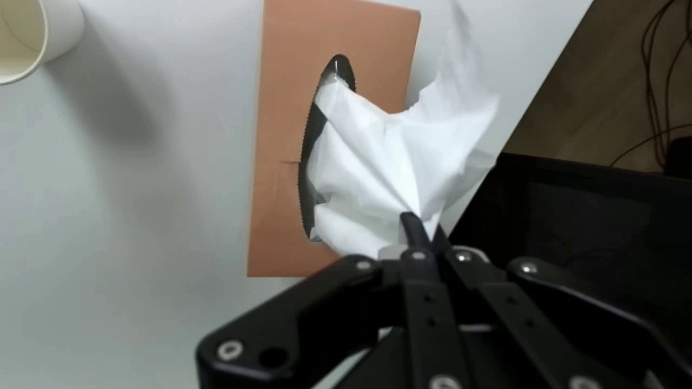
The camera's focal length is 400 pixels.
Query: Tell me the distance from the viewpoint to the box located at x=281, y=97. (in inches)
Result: Roughly 11.7 in
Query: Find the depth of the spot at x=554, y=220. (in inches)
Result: Roughly 22.5 in
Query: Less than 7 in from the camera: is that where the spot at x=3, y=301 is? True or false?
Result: False
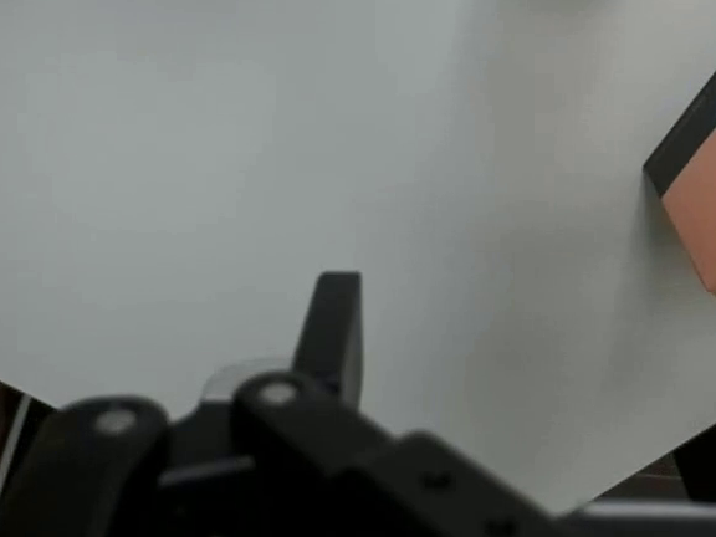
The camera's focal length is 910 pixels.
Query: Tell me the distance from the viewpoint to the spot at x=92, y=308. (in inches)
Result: Roughly 24.7 in
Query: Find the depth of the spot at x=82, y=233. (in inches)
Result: Roughly 23.1 in
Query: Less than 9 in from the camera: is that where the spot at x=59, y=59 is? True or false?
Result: False
